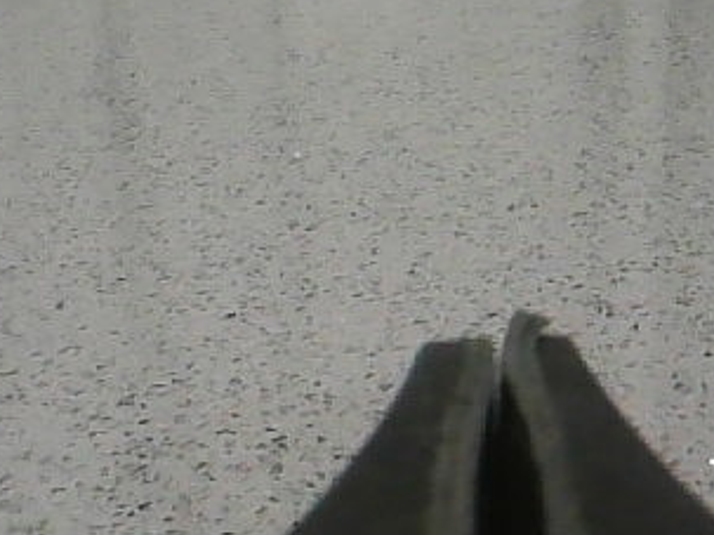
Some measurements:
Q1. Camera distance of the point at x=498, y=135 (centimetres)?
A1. around 38.8 cm

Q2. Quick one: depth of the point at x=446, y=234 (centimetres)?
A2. around 33.1 cm

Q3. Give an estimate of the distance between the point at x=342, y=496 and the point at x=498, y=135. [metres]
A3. around 0.314 m

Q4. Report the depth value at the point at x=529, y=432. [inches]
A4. around 3.6 in

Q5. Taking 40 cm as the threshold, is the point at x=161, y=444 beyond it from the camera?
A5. no

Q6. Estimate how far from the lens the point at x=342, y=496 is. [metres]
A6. around 0.084 m

